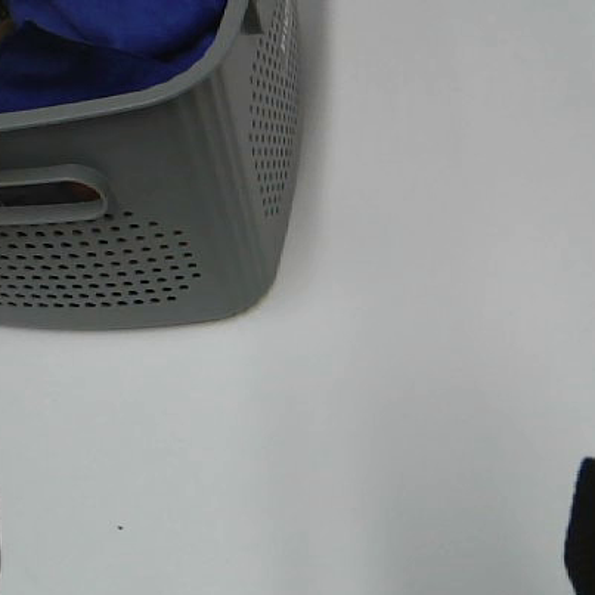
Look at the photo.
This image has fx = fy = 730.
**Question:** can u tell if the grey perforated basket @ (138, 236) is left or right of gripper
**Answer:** left

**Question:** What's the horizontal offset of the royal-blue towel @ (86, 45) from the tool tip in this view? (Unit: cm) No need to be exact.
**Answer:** left: 12 centimetres

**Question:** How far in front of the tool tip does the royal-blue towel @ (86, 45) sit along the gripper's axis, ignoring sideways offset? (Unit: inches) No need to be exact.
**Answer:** about 16 inches

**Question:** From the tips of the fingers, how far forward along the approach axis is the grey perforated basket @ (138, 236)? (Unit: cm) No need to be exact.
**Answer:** about 28 centimetres

